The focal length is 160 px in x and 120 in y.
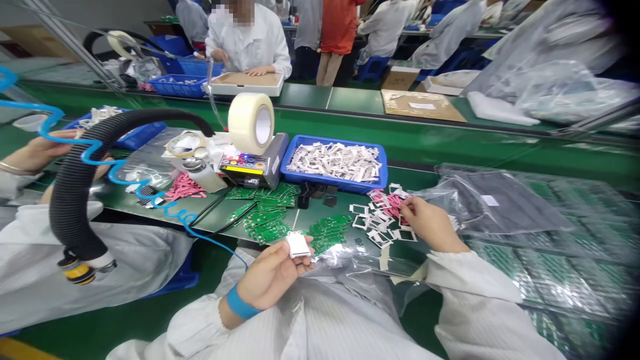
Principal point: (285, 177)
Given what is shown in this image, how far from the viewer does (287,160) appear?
0.407 m

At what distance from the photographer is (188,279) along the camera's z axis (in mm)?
862

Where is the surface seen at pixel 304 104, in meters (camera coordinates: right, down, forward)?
(0.192, -1.001, 1.604)

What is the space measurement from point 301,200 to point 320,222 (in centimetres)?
7.9

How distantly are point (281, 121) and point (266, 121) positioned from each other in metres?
0.639

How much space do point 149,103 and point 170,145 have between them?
0.970 metres

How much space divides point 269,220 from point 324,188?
0.170 meters

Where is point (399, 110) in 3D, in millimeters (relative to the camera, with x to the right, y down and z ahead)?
(504, -394, 690)

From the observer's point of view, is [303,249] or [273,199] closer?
[303,249]

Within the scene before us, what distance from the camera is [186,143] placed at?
37.0cm

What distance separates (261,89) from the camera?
2.178 feet

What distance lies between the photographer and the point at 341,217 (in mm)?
369

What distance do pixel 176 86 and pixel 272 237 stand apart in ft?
3.210

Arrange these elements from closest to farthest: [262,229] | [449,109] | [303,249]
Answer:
[303,249] < [262,229] < [449,109]

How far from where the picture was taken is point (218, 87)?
2.125ft

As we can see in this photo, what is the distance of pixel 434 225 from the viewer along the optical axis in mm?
274

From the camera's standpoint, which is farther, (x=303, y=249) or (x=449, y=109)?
(x=449, y=109)

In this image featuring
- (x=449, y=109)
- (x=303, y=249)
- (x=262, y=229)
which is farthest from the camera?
(x=449, y=109)

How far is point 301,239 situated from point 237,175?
0.219m

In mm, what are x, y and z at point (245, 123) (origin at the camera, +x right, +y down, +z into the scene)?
(-60, -106, 233)

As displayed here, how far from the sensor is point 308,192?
1.254 feet

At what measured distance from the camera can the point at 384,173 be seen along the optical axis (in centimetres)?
37.1
